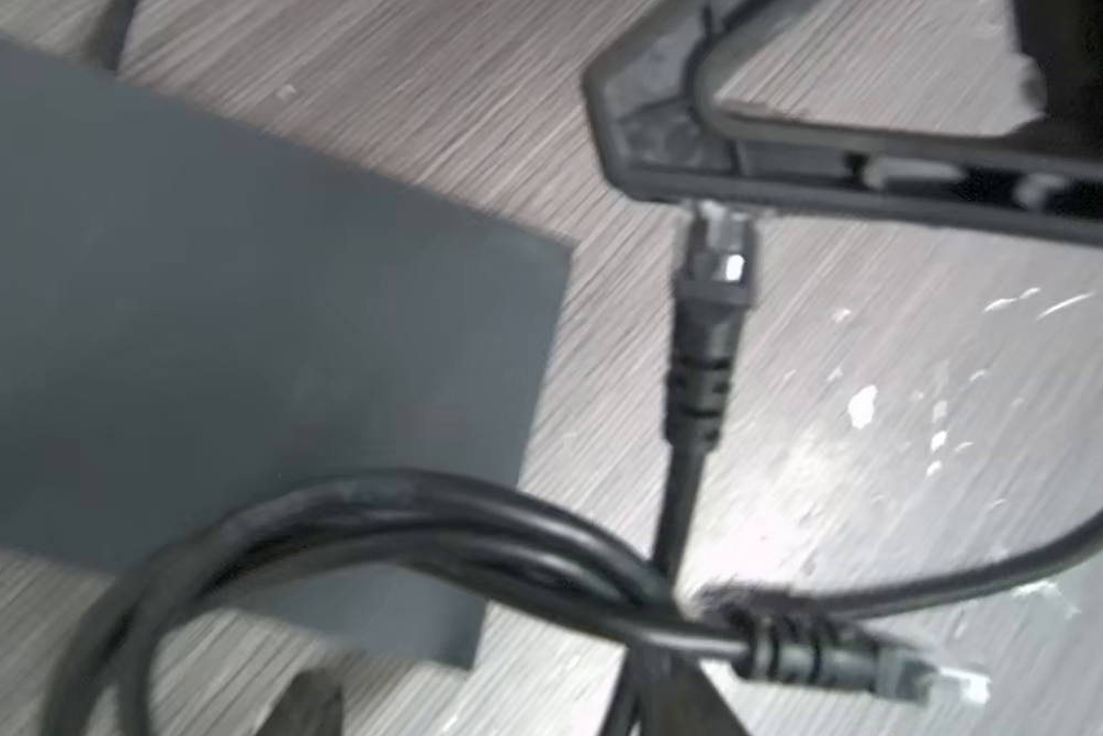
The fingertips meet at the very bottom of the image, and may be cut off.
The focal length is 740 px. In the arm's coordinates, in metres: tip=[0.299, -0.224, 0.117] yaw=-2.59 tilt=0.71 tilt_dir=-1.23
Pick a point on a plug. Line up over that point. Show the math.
Plug: at (711, 243)
Spot straight below the gripper: (421, 611)
Gap right in the picture ~ 0.026 m
Gap up in the picture ~ 0.056 m
Picture right, in the arm's axes = (cos(yaw), sin(yaw)) = (cos(-2.59), sin(-2.59)) = (-0.852, -0.524)
Picture up, in the arm's axes = (-sin(yaw), cos(yaw)) = (0.524, -0.852)
Move = gap right * picture right + gap up * picture up = 0.026 * (-0.852, -0.524) + 0.056 * (0.524, -0.852) = (0.007, -0.061) m
Goal = tip + move = (0.299, -0.224) + (0.007, -0.061) = (0.306, -0.285) m
Distance to move = sqrt(0.007**2 + (-0.061)**2) = 0.061 m
Lined up to begin with (within 0.02 m)? 0.061 >= 0.02, so no
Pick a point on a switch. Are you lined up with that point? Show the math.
Switch: at (155, 349)
Spot straight below the gripper: (421, 611)
Gap right in the picture ~ -0.062 m
Gap up in the picture ~ 0.056 m
Picture right, in the arm's axes = (cos(yaw), sin(yaw)) = (cos(-2.59), sin(-2.59)) = (-0.852, -0.524)
Picture up, in the arm's axes = (-sin(yaw), cos(yaw)) = (0.524, -0.852)
Move = gap right * picture right + gap up * picture up = -0.062 * (-0.852, -0.524) + 0.056 * (0.524, -0.852) = (0.082, -0.015) m
Goal = tip + move = (0.299, -0.224) + (0.082, -0.015) = (0.381, -0.239) m
Distance to move = sqrt(0.082**2 + (-0.015)**2) = 0.083 m
Lined up (within 0.02 m)? 0.083 >= 0.02, so no
